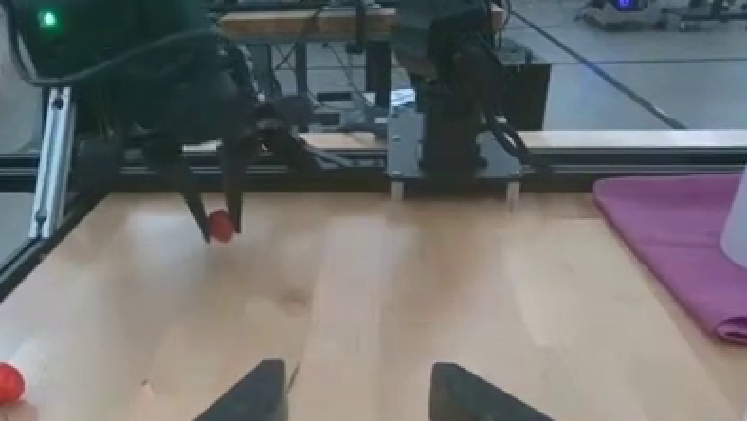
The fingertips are 15.9 cm off the tabletop.
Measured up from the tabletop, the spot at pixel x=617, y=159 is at 2.0 cm.
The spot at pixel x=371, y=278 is 0.0 cm above the tabletop.
